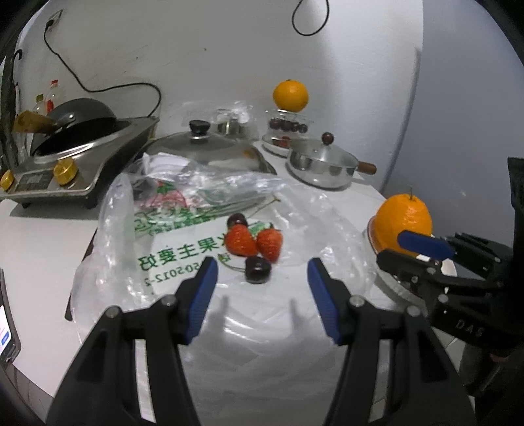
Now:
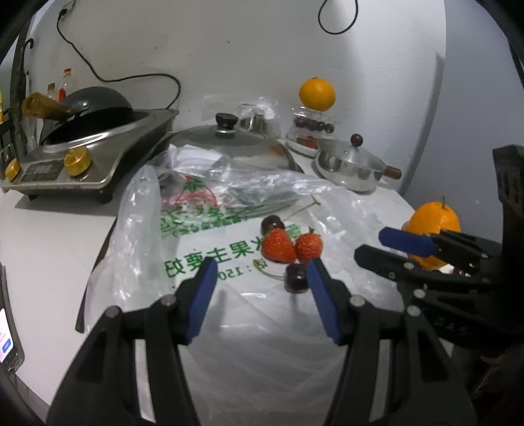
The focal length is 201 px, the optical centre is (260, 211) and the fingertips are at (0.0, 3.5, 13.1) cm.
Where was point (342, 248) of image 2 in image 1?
[305, 242]
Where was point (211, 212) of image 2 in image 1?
[182, 212]
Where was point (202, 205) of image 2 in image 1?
[174, 207]
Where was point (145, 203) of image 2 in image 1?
[120, 206]
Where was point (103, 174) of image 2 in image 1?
[88, 182]
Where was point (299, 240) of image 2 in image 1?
[258, 235]
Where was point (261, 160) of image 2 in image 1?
[234, 163]
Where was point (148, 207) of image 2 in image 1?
[123, 209]
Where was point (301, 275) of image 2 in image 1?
[259, 266]
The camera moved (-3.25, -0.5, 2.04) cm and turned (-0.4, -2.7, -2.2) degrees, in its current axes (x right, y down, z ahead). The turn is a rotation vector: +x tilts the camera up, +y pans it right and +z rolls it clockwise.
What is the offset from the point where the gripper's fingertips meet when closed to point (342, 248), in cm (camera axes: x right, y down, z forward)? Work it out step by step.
Match in image 1: (305, 242)
Lens distortion: too large to triangulate
Depth ≈ 22.5 cm
Right of the camera ≈ 9.8 cm
Down from the camera ≈ 4.4 cm
Offset = (right, down, depth) - fingertips = (9.8, 4.4, 22.5) - (0.0, 3.5, 13.1) = (9.8, 0.9, 9.4) cm
Between the fingers? no
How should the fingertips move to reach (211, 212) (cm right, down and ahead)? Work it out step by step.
Match in image 1: (182, 212)
Lens distortion: too large to triangulate
Depth ≈ 23.8 cm
Right of the camera ≈ -6.0 cm
Down from the camera ≈ 0.0 cm
Offset = (right, down, depth) - fingertips = (-6.0, 0.0, 23.8) - (0.0, 3.5, 13.1) = (-6.0, -3.5, 10.7) cm
Between the fingers? no
